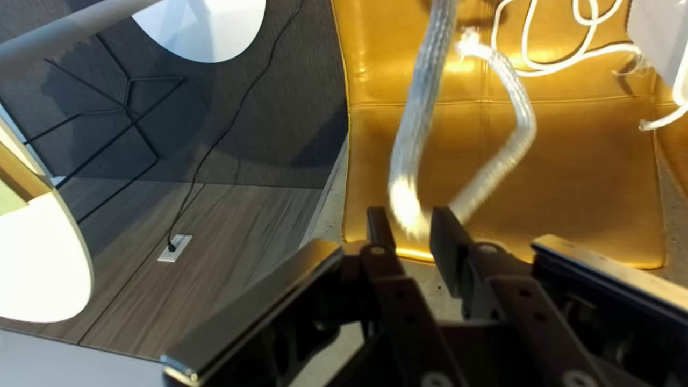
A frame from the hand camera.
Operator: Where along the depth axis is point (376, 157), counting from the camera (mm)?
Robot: 589
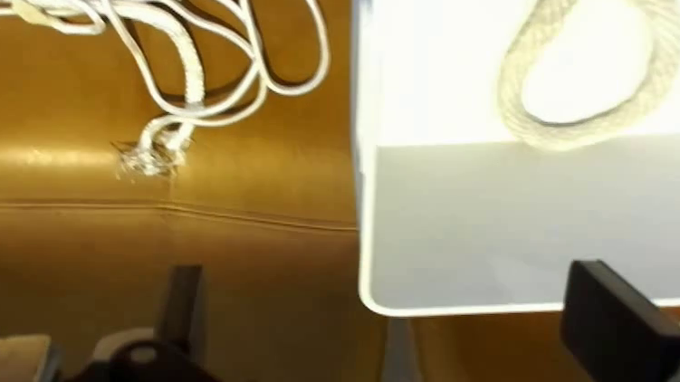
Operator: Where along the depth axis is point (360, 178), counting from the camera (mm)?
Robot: 385
